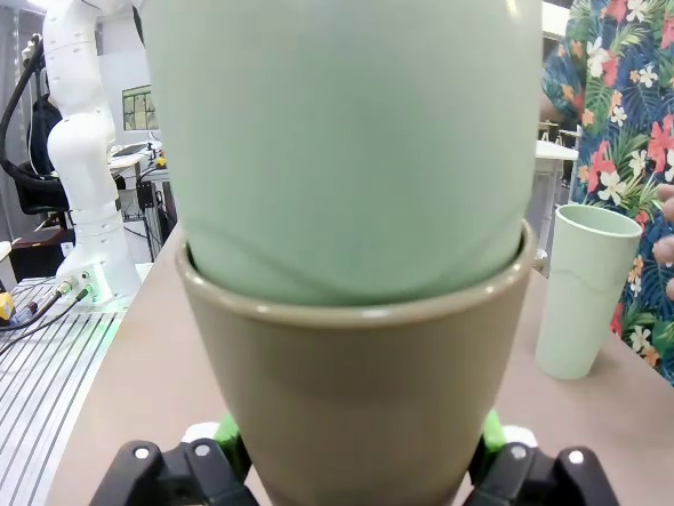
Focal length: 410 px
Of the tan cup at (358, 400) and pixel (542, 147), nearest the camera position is the tan cup at (358, 400).
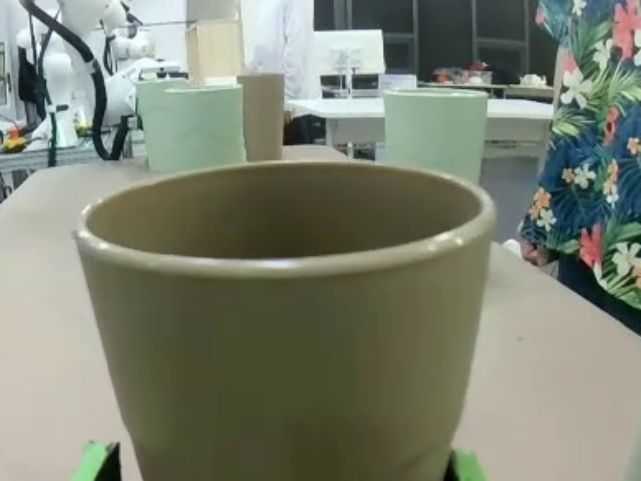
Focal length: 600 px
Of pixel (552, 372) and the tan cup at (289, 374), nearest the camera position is the tan cup at (289, 374).
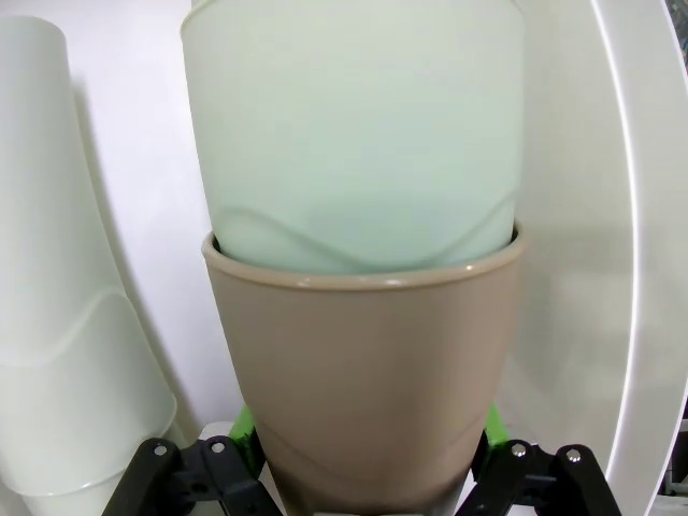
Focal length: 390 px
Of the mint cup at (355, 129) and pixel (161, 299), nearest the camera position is the mint cup at (355, 129).
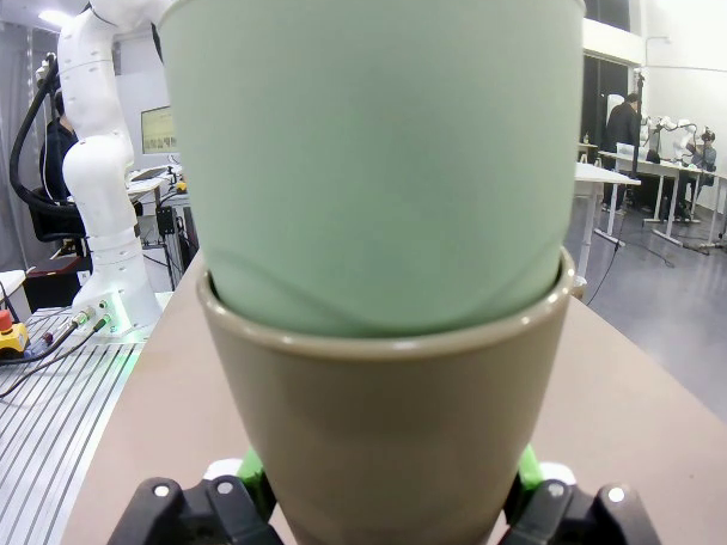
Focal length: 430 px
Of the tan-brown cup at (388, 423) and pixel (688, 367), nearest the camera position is the tan-brown cup at (388, 423).
